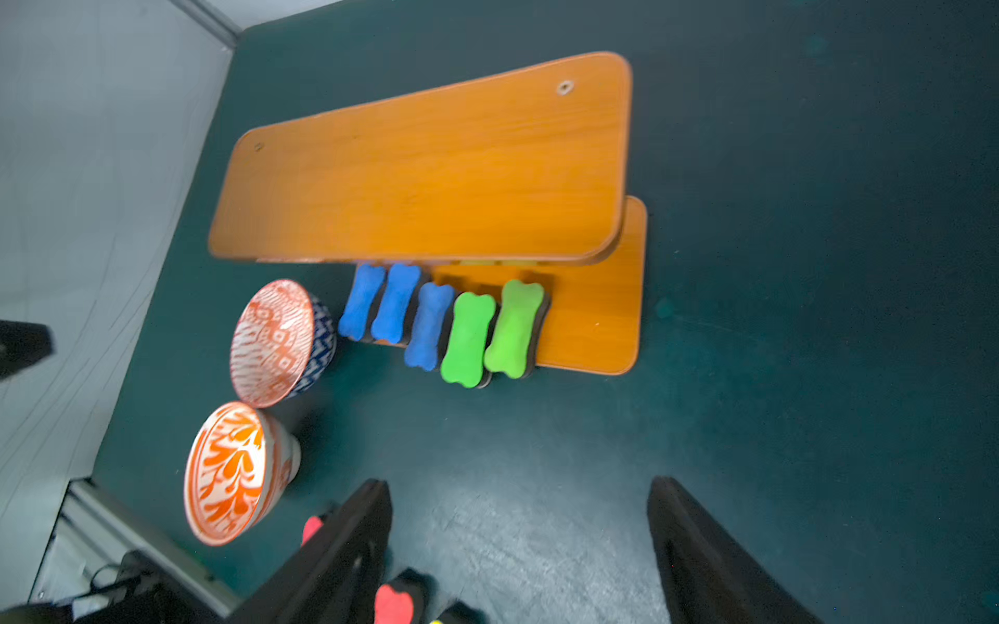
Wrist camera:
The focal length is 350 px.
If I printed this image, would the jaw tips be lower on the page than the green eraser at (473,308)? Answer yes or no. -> yes
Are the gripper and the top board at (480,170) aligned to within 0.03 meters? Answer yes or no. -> no
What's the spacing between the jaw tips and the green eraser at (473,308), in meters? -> approximately 0.211 meters
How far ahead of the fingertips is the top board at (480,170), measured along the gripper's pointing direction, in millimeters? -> approximately 127 millimeters
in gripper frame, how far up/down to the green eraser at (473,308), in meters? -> 0.046 meters down
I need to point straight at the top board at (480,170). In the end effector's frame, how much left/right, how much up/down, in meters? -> 0.018 meters left, 0.066 meters up
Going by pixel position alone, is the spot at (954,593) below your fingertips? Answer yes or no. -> yes
